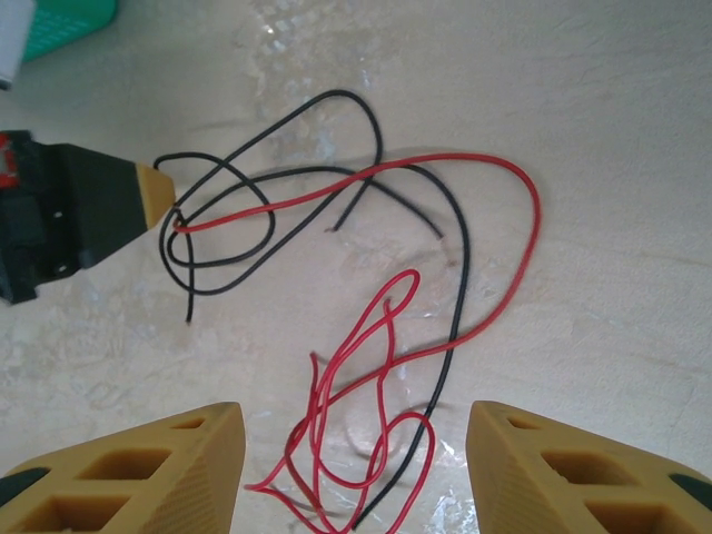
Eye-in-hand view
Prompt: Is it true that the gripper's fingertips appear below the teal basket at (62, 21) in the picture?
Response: yes

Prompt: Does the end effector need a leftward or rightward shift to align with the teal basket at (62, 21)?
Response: left

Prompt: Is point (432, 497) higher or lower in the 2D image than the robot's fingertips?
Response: lower

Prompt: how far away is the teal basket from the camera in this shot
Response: 11.7 inches

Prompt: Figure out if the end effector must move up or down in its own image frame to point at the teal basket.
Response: up

